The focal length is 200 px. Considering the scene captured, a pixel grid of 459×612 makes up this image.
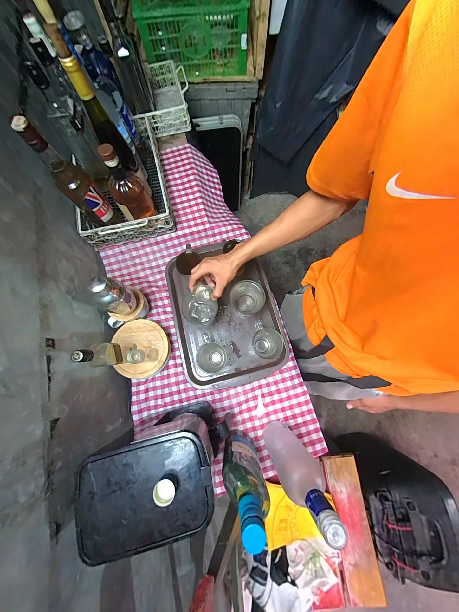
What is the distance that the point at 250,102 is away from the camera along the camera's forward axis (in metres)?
0.92

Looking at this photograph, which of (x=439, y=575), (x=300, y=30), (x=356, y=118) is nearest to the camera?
(x=356, y=118)

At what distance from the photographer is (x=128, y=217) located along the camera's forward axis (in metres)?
0.58

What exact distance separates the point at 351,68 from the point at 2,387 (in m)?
1.49

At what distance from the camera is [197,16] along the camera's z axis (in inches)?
28.05

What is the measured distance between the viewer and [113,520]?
0.29m

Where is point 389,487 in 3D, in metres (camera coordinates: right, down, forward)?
(0.560, 0.635, 0.707)

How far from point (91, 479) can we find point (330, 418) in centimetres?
118.2

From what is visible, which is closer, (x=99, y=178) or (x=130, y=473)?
(x=130, y=473)

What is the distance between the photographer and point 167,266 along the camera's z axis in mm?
653

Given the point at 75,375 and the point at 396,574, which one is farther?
the point at 396,574

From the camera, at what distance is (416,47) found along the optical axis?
162 millimetres

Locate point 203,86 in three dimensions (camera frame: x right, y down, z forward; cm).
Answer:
(-11.4, -95.0, 87.5)

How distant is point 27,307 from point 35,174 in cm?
32.4

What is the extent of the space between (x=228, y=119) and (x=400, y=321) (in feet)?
3.72

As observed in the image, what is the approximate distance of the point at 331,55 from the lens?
2.603 ft

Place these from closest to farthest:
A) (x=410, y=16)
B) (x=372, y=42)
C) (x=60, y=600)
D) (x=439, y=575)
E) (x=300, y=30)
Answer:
(x=410, y=16)
(x=60, y=600)
(x=439, y=575)
(x=300, y=30)
(x=372, y=42)

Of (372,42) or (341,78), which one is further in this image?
(341,78)

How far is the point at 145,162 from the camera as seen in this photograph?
0.69 meters

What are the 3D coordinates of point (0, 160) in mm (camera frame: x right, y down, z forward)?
(-438, -279, 388)

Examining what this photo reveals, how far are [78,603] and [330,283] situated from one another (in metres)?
0.67

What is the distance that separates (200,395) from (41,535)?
1.103 ft

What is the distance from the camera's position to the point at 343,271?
38.1 cm
